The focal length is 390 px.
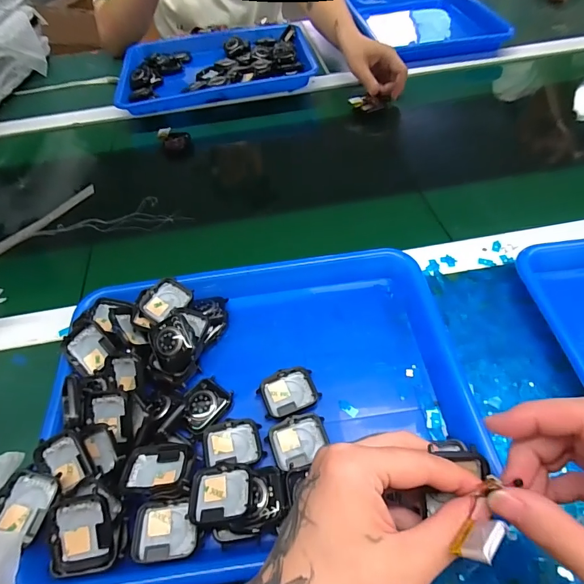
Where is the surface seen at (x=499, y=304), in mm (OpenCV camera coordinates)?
(202, 12, 381)

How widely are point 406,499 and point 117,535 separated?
191 millimetres

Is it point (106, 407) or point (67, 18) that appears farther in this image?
point (67, 18)

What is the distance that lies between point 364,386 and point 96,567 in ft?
0.74

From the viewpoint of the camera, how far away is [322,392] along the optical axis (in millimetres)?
329

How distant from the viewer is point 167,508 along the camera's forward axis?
0.28 metres

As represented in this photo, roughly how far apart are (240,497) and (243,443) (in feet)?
0.15

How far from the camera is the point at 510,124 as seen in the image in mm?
1200

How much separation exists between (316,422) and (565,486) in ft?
0.54

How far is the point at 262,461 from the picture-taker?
298mm

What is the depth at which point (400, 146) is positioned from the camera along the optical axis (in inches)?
51.08

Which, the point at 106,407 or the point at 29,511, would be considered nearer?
the point at 29,511

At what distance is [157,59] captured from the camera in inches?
27.21

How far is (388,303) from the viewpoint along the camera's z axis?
14.99 inches

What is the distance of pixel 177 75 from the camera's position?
0.69 m

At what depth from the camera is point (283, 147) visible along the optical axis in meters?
1.09

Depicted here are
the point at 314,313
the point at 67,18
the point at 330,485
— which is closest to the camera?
the point at 330,485

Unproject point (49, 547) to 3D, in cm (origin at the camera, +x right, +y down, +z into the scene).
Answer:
(-15.7, 16.5, 25.2)

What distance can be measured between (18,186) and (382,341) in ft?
2.31

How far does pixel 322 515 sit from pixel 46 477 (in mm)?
212

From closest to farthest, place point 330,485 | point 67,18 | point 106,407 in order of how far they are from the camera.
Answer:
1. point 330,485
2. point 106,407
3. point 67,18

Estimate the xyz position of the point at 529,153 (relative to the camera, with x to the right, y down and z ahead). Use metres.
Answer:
(0.729, -0.424, 1.201)

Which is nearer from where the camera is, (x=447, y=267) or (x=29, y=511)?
(x=29, y=511)
